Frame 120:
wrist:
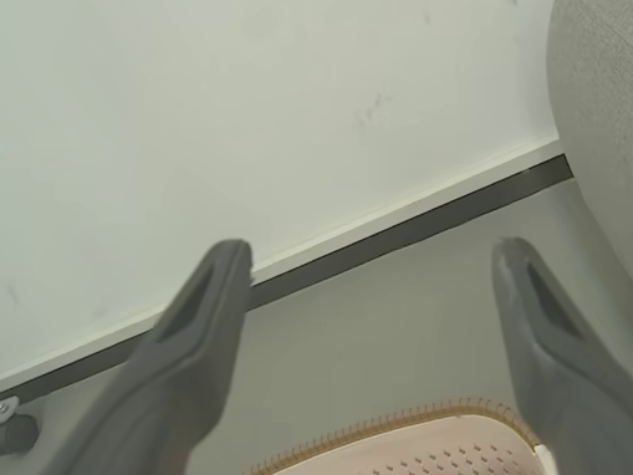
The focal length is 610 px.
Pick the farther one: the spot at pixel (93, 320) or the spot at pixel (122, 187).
spot at pixel (93, 320)

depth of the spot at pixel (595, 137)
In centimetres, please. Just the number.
41.5

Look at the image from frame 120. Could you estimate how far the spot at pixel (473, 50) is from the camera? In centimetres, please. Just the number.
66.1

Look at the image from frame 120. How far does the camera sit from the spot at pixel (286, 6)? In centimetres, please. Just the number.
64.4

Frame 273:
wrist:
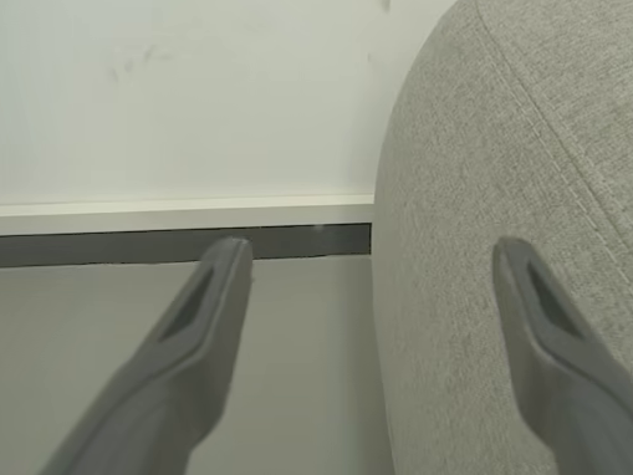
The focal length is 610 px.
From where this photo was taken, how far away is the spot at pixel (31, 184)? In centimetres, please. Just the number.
55.3

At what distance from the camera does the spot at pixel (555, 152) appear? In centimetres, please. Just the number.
18.1

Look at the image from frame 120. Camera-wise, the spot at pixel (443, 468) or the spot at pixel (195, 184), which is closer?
spot at pixel (443, 468)

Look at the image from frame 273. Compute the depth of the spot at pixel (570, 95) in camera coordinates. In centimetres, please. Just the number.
19.1

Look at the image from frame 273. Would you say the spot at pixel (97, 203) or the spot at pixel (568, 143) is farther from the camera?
spot at pixel (97, 203)

